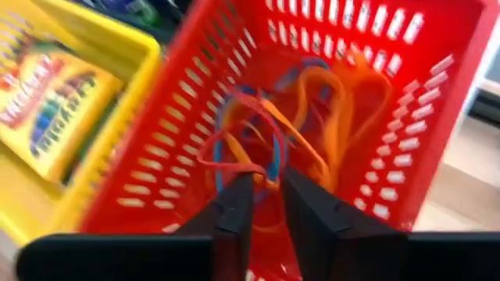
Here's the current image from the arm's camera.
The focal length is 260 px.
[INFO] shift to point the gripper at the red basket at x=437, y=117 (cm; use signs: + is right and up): [5, 3]
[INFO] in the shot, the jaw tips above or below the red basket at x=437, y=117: below
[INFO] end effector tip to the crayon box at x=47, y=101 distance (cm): 15
